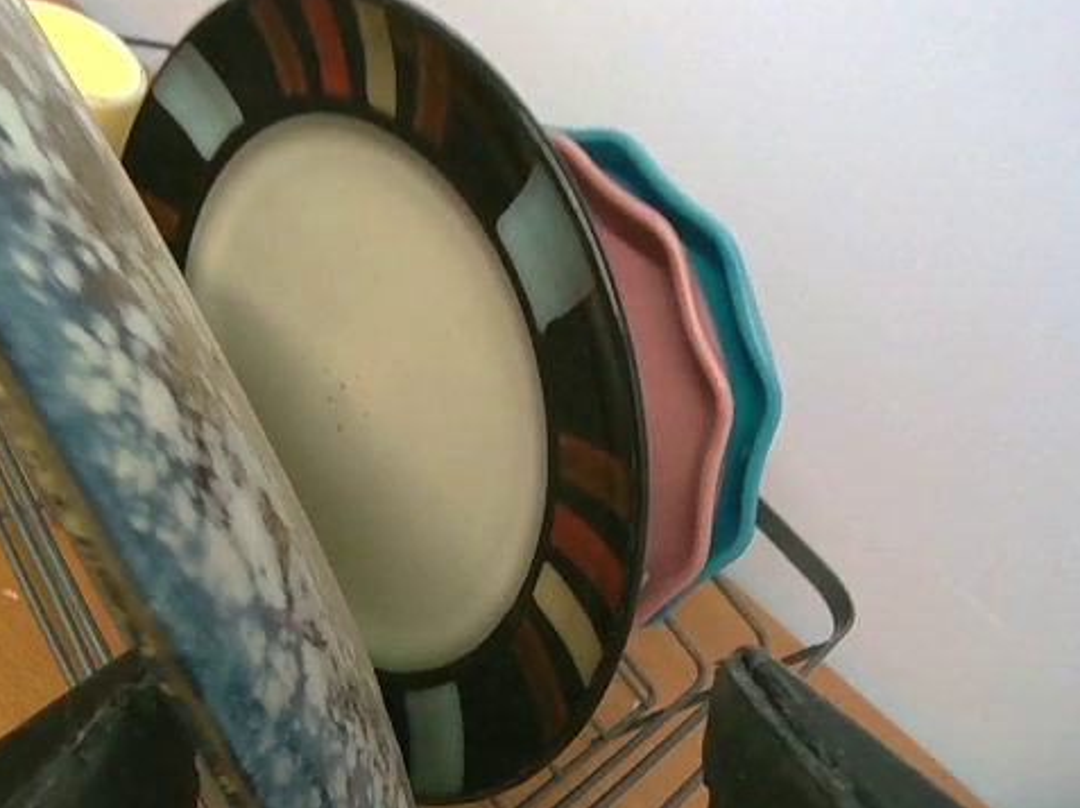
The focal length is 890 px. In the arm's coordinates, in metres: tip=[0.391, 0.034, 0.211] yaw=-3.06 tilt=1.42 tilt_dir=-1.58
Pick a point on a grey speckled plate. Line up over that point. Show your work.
Grey speckled plate: at (84, 356)
Going straight down, the gripper lands at: (389, 739)
Offset right in the picture: about -0.047 m
Offset up in the picture: about 0.000 m
Picture right, in the arm's axes = (cos(yaw), sin(yaw)) = (cos(-3.06), sin(-3.06)) = (-0.997, -0.082)
Picture up, in the arm's axes = (-sin(yaw), cos(yaw)) = (0.082, -0.997)
Move = offset right * picture right + offset up * picture up = -0.047 * (-0.997, -0.082) + 0.000 * (0.082, -0.997) = (0.047, 0.004) m
Goal = tip + move = (0.391, 0.034) + (0.047, 0.004) = (0.438, 0.038) m
Length of the move = sqrt(0.047^2 + 0.004^2) = 0.047 m
Already lined up (within 0.02 m)? 0.047 >= 0.02, so no
